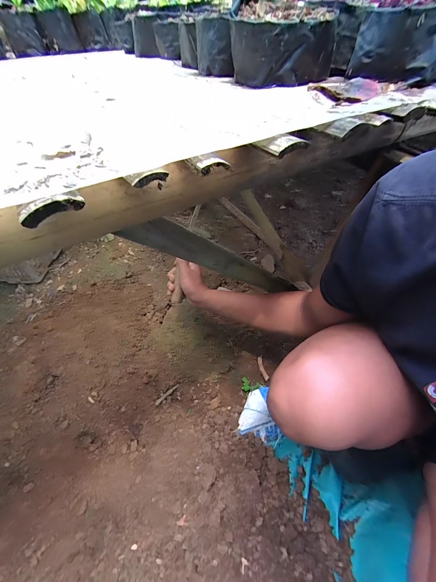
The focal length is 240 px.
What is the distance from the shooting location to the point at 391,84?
0.30m

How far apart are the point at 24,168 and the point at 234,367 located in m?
0.58

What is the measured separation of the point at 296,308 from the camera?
18.49 inches

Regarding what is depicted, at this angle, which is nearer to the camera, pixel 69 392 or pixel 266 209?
pixel 69 392

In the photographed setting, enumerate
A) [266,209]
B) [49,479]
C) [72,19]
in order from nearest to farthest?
[49,479], [72,19], [266,209]

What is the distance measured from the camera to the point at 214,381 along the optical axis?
0.61 m

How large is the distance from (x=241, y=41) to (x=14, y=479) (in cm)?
86.8

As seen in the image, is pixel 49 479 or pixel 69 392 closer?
pixel 49 479

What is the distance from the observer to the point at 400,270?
229mm

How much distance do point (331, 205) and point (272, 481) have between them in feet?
3.71

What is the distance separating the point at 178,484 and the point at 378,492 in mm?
394

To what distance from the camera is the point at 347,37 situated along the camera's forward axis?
1.124ft

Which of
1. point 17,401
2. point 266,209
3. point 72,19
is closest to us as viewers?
point 17,401

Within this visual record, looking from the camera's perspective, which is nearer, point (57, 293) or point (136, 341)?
point (136, 341)

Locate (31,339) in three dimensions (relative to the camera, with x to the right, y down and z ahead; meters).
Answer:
(-0.538, 0.140, 0.680)

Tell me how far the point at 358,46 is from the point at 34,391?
0.93 meters

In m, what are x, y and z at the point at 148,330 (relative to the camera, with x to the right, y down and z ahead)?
(-0.201, 0.115, 0.683)

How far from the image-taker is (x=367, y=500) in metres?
0.46

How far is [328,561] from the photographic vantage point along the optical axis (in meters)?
0.41

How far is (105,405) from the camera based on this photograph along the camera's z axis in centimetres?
58.1

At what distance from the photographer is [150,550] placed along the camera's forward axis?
40.8 centimetres

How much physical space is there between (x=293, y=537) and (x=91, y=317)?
70.1 cm

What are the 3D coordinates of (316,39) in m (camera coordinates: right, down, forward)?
(0.123, -0.314, 0.296)
